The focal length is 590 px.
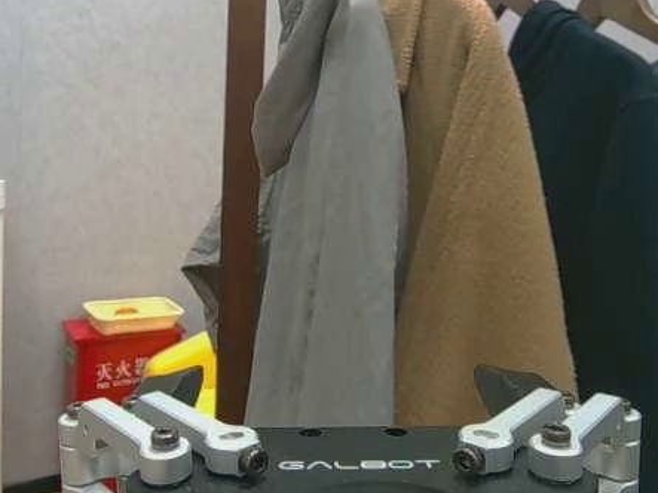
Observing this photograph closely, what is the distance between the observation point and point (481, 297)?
34.5 centimetres

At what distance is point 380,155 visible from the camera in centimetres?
33.5

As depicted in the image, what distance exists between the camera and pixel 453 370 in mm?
354

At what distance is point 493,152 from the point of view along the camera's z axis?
0.346 meters

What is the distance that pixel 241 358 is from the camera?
48.6 centimetres

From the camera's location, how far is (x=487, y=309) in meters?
0.346

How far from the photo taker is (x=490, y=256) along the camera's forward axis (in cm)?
34.3

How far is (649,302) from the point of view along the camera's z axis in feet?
1.251

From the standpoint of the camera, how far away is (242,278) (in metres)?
0.468
